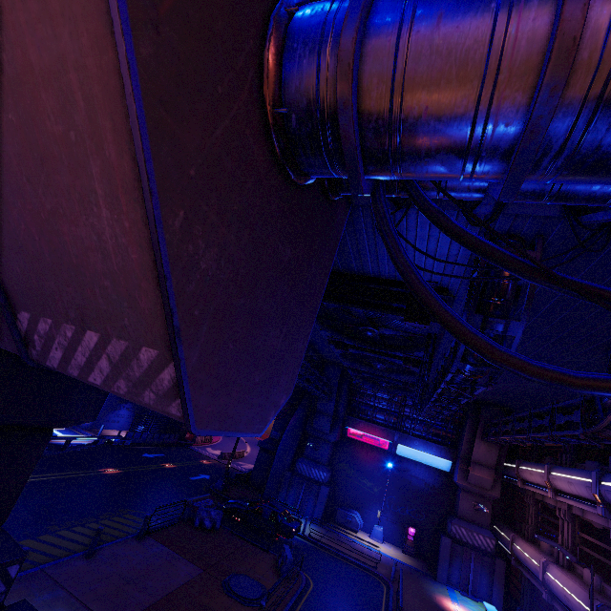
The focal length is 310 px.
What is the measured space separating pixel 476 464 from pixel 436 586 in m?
8.44

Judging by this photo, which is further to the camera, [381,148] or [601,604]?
[601,604]

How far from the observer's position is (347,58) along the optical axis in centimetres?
253

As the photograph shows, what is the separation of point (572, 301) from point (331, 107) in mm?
8778

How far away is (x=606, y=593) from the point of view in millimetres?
12750

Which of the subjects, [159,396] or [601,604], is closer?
[159,396]

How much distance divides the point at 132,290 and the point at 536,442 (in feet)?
64.4

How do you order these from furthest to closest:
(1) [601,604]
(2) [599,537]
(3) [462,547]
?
(3) [462,547] > (2) [599,537] > (1) [601,604]

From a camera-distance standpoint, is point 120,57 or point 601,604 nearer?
point 120,57

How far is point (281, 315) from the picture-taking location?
4.45 m

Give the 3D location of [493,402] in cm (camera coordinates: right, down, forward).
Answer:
(1385, 716, 2256)

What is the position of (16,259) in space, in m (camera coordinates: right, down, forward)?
(-3.16, -0.51, 3.34)

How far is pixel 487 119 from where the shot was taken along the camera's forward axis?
2580 mm

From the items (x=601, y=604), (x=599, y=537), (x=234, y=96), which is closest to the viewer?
(x=234, y=96)

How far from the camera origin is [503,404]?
72.4 ft

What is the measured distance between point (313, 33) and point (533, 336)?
38.6 ft

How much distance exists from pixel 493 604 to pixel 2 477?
28284 mm

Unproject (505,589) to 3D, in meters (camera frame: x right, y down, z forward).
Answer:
(14.85, 21.09, 22.69)

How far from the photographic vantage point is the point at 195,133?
2.42 meters

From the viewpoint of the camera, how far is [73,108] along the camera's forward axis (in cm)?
225

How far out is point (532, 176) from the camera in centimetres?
296

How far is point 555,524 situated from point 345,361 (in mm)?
15528

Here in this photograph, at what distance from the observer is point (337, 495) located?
28344mm
